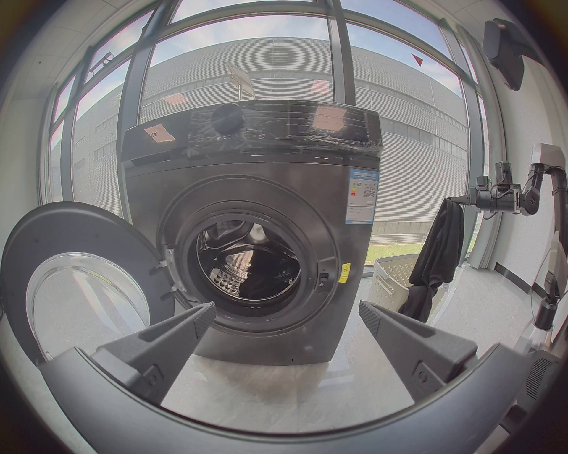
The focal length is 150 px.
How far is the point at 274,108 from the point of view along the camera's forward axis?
23.1 cm

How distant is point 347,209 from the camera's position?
0.289m

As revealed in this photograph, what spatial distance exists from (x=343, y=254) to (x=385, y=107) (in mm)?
1071

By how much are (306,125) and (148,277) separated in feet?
1.471

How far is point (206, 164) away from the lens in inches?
10.08

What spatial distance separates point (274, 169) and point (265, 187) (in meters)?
0.036

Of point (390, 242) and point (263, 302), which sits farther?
point (390, 242)

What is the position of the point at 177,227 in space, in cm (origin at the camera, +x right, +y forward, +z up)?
(-23.9, 30.4, 0.0)

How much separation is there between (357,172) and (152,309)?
1.779ft

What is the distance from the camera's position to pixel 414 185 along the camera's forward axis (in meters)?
0.908

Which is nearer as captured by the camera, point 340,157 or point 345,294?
point 340,157

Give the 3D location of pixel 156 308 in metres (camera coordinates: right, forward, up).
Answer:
(-0.306, 0.274, -0.196)

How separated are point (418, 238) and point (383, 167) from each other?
0.723m

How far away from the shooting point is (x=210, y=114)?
0.228 m

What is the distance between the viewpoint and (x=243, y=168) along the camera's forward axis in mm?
262

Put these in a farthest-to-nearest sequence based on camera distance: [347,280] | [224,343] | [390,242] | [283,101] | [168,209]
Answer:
[390,242], [224,343], [347,280], [168,209], [283,101]

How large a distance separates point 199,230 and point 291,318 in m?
0.330

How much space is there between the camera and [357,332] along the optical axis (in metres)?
0.624

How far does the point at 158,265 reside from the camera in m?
0.286

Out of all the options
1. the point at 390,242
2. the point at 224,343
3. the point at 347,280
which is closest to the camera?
the point at 347,280

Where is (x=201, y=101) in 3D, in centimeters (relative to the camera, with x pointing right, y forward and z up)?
(-51.6, 71.6, 78.4)

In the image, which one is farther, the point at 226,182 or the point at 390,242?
the point at 390,242

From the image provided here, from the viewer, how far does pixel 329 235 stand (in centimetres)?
30.8
